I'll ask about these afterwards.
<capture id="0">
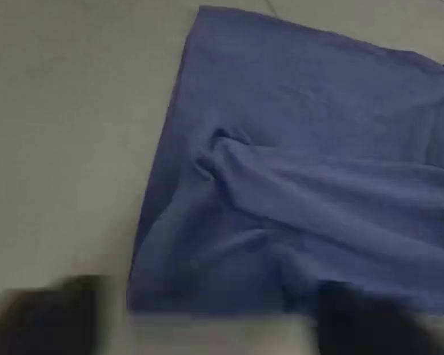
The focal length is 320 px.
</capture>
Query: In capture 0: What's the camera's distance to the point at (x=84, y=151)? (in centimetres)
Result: roughly 21.9 cm
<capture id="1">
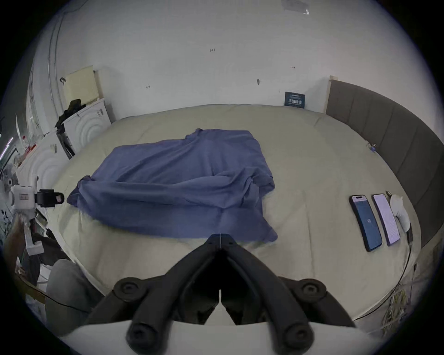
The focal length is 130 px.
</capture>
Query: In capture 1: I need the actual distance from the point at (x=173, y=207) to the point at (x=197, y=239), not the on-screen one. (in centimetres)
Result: roughly 8.2 cm
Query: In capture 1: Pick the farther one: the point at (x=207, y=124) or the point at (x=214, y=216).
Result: the point at (x=207, y=124)
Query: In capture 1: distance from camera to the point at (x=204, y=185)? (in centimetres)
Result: roughly 25.2 cm
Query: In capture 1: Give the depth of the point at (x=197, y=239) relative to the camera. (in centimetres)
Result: roughly 20.7 cm
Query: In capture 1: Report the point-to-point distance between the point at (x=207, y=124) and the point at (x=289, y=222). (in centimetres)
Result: roughly 53.1 cm
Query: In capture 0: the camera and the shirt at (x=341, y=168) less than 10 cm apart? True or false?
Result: false
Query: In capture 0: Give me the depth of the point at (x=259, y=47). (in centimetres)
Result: roughly 32.7 cm
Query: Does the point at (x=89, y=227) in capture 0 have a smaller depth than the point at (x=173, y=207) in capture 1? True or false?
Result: true
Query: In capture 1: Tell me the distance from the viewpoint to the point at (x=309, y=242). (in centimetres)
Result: roughly 18.0 cm
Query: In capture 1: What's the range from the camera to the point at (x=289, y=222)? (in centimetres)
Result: roughly 21.3 cm
